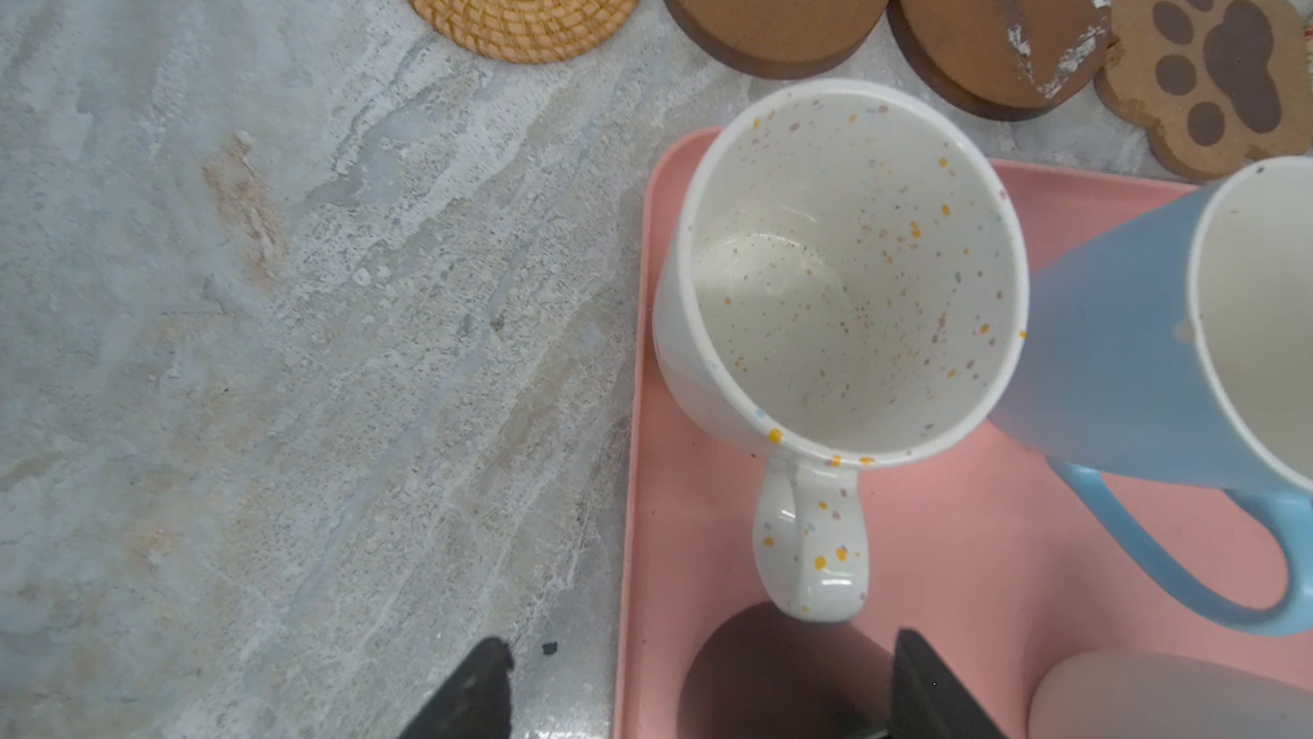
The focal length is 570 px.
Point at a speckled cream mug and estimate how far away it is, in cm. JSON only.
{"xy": [843, 285], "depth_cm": 22.8}
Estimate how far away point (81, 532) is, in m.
0.187
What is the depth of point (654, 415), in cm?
21.7
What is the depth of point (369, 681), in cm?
19.2
